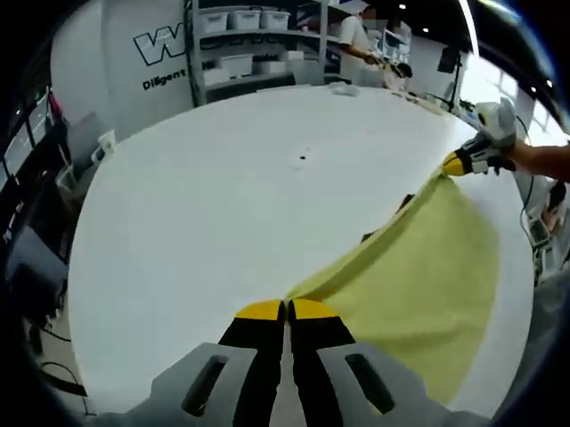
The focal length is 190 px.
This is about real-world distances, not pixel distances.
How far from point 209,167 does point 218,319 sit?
24.7 cm

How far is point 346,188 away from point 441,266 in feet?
0.55

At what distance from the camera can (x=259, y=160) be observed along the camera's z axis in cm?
31.1

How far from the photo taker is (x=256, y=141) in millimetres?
360

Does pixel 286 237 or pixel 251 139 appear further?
pixel 251 139

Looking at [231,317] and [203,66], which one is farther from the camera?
[203,66]

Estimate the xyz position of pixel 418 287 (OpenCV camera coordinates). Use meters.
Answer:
(0.112, 0.065, 0.127)

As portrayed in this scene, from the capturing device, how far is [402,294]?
0.12 metres

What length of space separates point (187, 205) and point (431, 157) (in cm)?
53.3

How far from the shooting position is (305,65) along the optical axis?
164.3 cm

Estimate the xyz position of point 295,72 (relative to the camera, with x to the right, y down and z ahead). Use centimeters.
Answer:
(6.8, -151.0, 162.6)

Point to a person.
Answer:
(358, 44)

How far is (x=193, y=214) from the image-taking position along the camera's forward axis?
0.744 feet

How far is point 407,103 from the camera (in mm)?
843

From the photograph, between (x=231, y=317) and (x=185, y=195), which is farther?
(x=185, y=195)

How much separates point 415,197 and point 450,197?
9.3 cm

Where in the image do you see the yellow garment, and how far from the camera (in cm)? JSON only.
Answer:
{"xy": [419, 276], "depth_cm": 13.4}

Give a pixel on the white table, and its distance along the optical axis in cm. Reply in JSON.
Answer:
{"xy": [223, 205], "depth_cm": 23.9}

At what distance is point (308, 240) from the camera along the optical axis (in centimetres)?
20.3

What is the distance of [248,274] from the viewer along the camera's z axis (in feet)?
0.57
